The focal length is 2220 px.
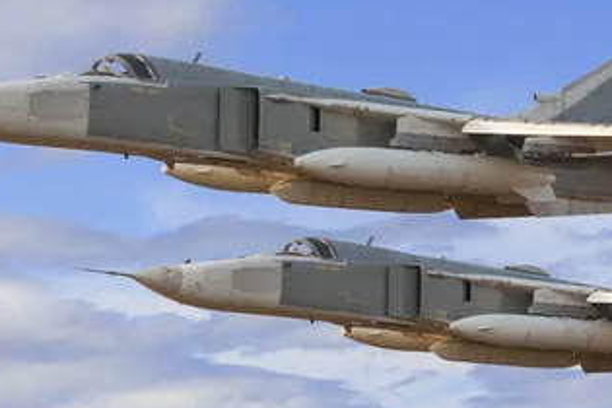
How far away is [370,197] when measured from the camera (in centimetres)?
5496

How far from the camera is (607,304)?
60.9 metres

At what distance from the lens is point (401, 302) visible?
58.3m

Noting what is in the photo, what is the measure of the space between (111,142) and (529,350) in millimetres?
14546

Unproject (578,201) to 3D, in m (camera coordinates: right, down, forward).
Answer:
(6.90, -0.07, 56.48)

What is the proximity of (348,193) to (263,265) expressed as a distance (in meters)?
3.62

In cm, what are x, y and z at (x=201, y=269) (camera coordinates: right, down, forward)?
(-266, 165, 5628)

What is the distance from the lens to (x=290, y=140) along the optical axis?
53298 mm

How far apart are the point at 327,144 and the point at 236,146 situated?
7.69 feet

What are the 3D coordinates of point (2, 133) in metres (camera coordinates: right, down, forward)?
(-6.88, -1.61, 50.33)

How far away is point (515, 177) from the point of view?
180ft

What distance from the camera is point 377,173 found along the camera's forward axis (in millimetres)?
52359

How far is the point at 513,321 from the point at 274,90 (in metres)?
9.56

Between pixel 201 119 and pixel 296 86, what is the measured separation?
9.42 feet

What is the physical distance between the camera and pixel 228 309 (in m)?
56.9

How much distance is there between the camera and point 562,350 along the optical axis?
197ft

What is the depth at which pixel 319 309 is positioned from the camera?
57.4 metres

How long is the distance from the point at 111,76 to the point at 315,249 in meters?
8.83
